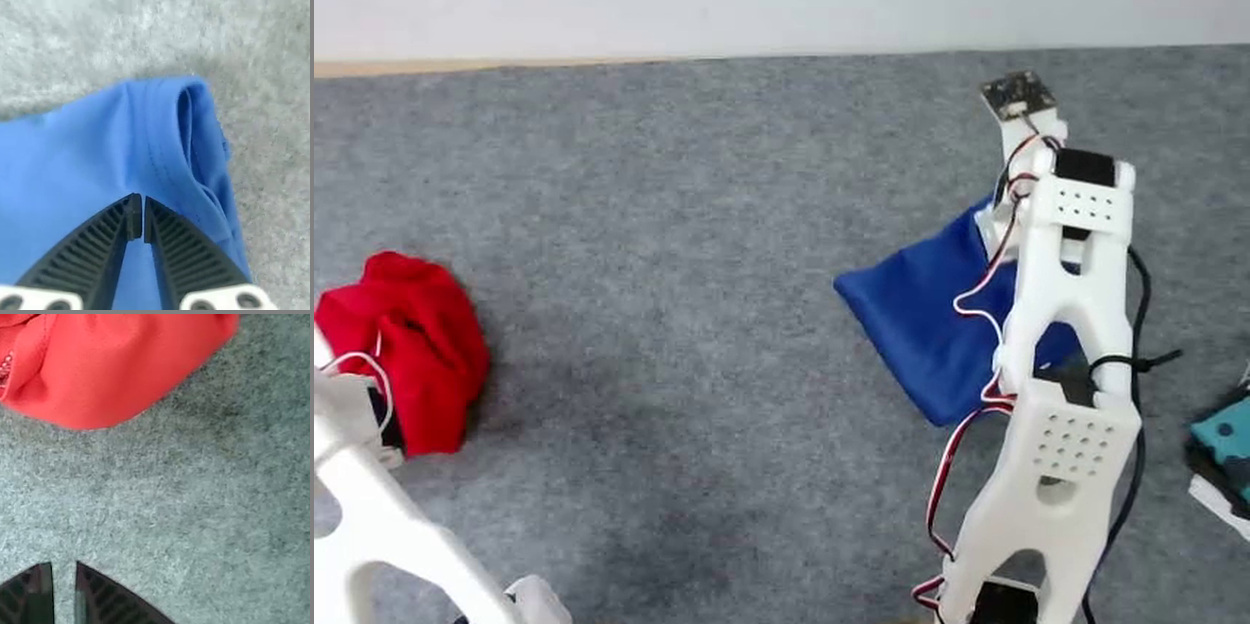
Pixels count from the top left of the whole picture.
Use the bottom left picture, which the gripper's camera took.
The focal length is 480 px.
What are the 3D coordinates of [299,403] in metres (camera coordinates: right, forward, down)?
(0.060, 0.217, -0.027)

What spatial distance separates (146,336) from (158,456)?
0.070m

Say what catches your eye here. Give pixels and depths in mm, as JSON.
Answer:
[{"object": "red shirt", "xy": [62, 327], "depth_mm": 156}]

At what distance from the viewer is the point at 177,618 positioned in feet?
0.748

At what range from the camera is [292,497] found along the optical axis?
22.5cm

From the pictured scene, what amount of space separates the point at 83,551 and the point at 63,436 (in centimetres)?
5.4

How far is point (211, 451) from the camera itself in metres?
0.216

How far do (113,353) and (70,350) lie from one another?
1.4cm

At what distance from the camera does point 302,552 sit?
23.1cm

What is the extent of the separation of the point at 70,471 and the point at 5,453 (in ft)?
0.098

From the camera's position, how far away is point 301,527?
228mm

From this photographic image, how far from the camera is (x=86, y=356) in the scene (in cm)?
15.6

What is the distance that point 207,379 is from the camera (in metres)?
0.210

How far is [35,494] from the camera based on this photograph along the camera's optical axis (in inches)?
8.30

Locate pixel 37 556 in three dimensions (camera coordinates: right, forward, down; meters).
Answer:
(-0.054, 0.217, 0.041)

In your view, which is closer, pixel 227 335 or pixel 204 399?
pixel 227 335

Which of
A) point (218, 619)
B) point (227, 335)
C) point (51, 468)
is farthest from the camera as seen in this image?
point (218, 619)
